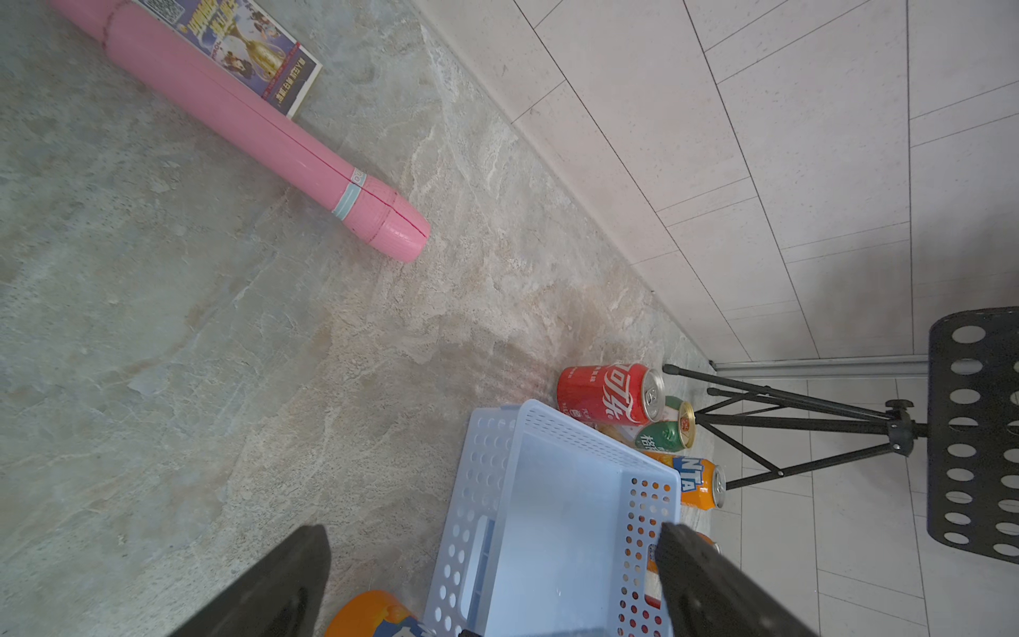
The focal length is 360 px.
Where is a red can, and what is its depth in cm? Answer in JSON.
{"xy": [617, 394], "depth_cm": 37.4}
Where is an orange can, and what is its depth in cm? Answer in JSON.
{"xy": [373, 616], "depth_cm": 24.3}
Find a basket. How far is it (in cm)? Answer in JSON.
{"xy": [564, 502], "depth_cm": 42.7}
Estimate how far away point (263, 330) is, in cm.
23.9
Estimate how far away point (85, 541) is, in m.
0.18
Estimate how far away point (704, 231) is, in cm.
53.6
